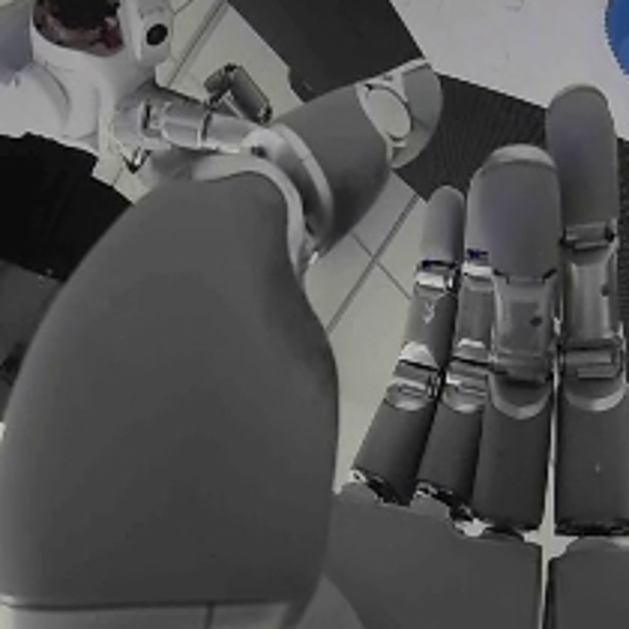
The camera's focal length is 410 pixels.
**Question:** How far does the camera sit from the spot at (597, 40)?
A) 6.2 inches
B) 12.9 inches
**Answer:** A)

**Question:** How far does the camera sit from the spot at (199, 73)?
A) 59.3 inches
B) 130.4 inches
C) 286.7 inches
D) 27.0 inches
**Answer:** A)

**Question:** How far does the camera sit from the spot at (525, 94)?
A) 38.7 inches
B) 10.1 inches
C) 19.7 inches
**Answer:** B)

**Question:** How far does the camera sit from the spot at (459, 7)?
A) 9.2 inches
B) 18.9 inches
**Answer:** A)

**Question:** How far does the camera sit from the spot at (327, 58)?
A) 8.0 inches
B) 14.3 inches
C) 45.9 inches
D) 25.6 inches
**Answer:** D)

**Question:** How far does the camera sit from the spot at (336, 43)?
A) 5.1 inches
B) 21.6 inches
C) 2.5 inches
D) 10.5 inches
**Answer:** B)

